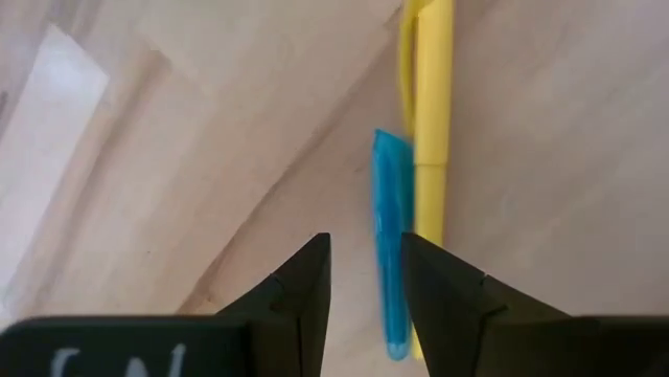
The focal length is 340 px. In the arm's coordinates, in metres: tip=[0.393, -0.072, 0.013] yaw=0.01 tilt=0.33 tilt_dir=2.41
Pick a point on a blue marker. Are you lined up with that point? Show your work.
Blue marker: pixel (389, 241)
Going straight down, the gripper lands at: (377, 234)
Error right in the picture ≈ 0.005 m
Error up in the picture ≈ -0.002 m
Picture right, in the arm's axes = (cos(yaw), sin(yaw)) = (cos(0.01), sin(0.01)) = (1.000, 0.010)
Picture up, in the arm's axes = (-sin(yaw), cos(yaw)) = (-0.010, 1.000)
Move = error right × picture right + error up × picture up = 0.005 × (1.000, 0.010) + (-0.002) × (-0.010, 1.000) = (0.005, -0.002) m
Goal = tip + move = (0.393, -0.072) + (0.005, -0.002) = (0.398, -0.074) m
Length of the move = √(0.005² + (-0.002)²) = 0.005 m
Lined up (within 0.02 m)? 0.005 < 0.02, so yes
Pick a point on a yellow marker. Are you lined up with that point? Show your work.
Yellow marker: pixel (431, 136)
Going straight down, the gripper lands at: (377, 234)
Error right in the picture ≈ 0.018 m
Error up in the picture ≈ 0.037 m
Picture right, in the arm's axes = (cos(yaw), sin(yaw)) = (cos(0.01), sin(0.01)) = (1.000, 0.010)
Picture up, in the arm's axes = (-sin(yaw), cos(yaw)) = (-0.010, 1.000)
Move = error right × picture right + error up × picture up = 0.018 × (1.000, 0.010) + 0.037 × (-0.010, 1.000) = (0.018, 0.037) m
Goal = tip + move = (0.393, -0.072) + (0.018, 0.037) = (0.411, -0.035) m
Length of the move = √(0.018² + 0.037²) = 0.041 m
Lined up (within 0.02 m)? 0.041 ≥ 0.02, so no
